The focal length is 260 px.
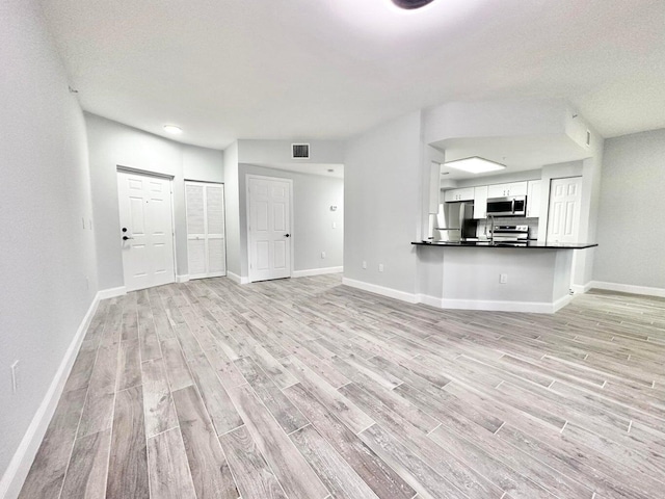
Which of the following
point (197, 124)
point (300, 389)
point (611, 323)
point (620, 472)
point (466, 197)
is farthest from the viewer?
point (466, 197)

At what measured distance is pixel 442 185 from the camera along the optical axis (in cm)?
722

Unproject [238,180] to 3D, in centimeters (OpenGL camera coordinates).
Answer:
(-174, 128, -489)

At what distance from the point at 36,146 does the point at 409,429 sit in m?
2.90

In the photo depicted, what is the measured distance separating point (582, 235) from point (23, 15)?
273 inches

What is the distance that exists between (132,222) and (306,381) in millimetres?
4197

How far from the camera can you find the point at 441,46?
226 cm

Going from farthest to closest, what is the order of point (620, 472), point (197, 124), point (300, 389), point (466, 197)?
point (466, 197)
point (197, 124)
point (300, 389)
point (620, 472)

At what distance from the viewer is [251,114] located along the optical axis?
3680 mm

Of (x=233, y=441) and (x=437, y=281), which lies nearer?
(x=233, y=441)

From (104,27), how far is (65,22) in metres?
0.25

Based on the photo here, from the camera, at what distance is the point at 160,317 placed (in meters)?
3.23

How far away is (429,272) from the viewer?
12.4ft

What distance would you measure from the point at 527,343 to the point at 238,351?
273 cm

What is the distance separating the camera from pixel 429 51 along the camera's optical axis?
2334mm

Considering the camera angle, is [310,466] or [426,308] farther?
[426,308]

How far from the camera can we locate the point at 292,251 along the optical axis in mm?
5664

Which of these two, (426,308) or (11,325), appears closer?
(11,325)

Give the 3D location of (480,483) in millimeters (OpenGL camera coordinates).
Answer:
(653, -1033, -1167)

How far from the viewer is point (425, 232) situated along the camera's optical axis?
380cm

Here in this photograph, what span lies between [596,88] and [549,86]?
1.88 ft

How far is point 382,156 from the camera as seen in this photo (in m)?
4.12

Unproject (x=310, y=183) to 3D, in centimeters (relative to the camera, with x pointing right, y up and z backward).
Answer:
(-49, 145, -584)
